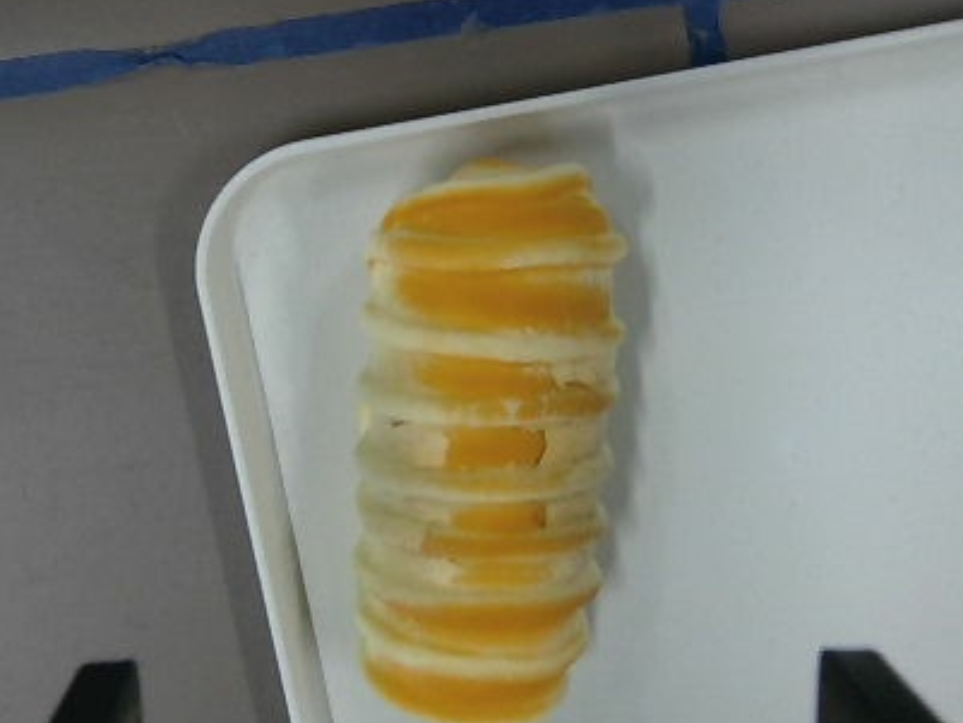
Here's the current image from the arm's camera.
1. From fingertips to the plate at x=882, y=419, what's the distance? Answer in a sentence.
The plate at x=882, y=419 is located 203 millimeters from the end effector's fingertips.
